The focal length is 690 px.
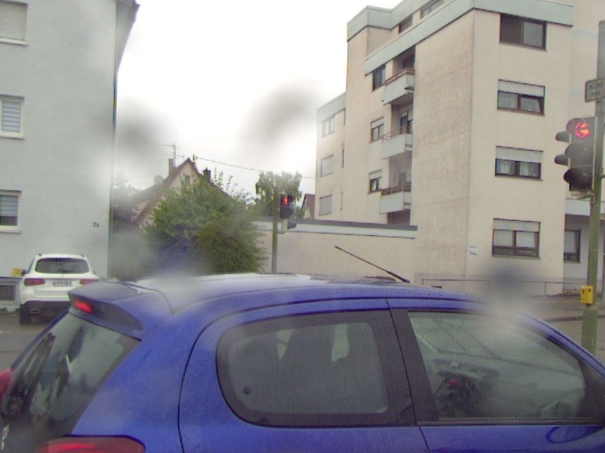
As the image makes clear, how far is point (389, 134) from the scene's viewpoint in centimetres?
3521

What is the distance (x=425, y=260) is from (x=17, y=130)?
18839 millimetres

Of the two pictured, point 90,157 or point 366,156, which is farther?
point 366,156

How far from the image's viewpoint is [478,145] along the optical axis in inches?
1172

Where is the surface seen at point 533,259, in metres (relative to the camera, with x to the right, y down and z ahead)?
(10.21, 1.41, 30.48)

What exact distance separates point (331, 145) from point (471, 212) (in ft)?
68.6

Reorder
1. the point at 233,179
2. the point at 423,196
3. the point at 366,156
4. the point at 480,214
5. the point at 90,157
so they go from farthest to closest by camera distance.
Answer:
1. the point at 366,156
2. the point at 423,196
3. the point at 480,214
4. the point at 90,157
5. the point at 233,179

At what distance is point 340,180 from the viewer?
4225 centimetres

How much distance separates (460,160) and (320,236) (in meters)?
12.0

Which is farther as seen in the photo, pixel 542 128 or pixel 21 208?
pixel 542 128

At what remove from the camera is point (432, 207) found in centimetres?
3193

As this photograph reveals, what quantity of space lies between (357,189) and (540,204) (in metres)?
11.8

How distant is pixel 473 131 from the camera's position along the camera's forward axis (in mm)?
29746

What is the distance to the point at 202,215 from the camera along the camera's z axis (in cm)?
1791

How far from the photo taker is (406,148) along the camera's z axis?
35.1 m

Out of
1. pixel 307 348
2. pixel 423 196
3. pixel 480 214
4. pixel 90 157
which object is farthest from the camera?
pixel 423 196

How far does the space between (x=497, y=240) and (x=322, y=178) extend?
22168 millimetres

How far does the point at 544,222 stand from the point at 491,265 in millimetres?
3255

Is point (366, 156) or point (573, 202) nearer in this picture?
point (573, 202)

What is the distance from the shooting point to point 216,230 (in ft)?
55.0

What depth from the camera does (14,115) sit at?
66.5ft

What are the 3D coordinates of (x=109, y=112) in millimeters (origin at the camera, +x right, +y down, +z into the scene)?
(-5845, -3312, 21080)

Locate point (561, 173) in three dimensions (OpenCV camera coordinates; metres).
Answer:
(2.96, -0.57, 7.97)
